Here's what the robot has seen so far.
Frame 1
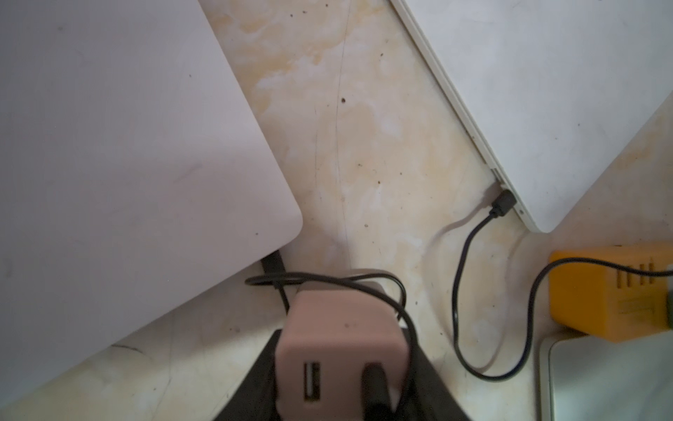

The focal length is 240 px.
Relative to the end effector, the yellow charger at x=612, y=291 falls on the right.
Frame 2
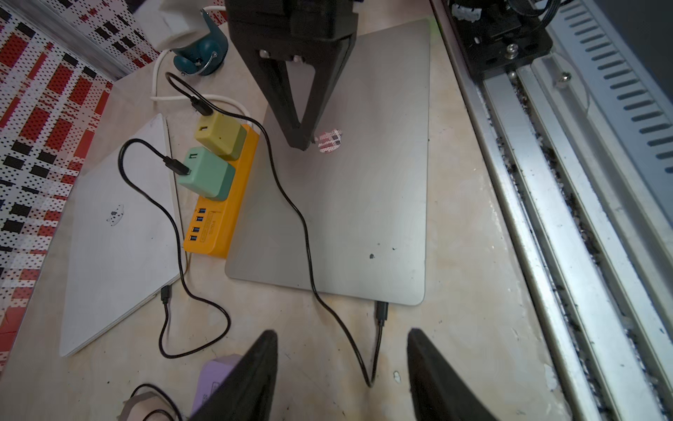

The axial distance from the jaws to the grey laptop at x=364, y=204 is 0.144 meters.
